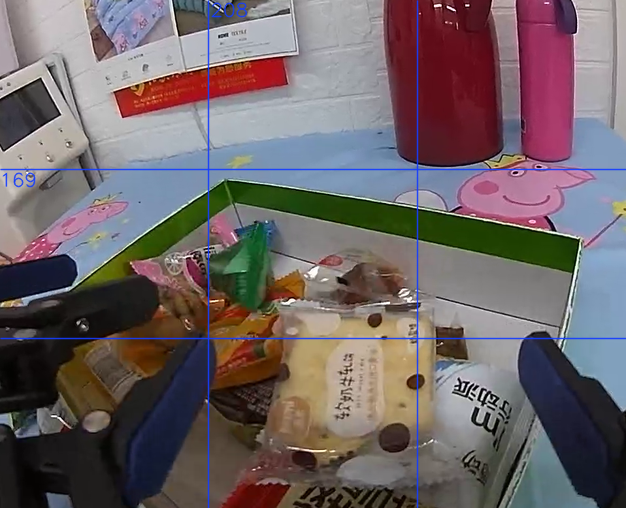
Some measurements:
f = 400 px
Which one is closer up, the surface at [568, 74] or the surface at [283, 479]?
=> The surface at [283, 479].
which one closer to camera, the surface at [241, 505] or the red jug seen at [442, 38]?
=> The surface at [241, 505].
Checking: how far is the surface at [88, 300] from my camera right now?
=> Approximately 119 mm.
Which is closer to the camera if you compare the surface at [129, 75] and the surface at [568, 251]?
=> The surface at [568, 251].
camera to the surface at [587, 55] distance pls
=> Approximately 399 mm.
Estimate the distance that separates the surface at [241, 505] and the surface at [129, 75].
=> Approximately 677 mm.
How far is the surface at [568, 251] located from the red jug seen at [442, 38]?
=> Approximately 282 mm.
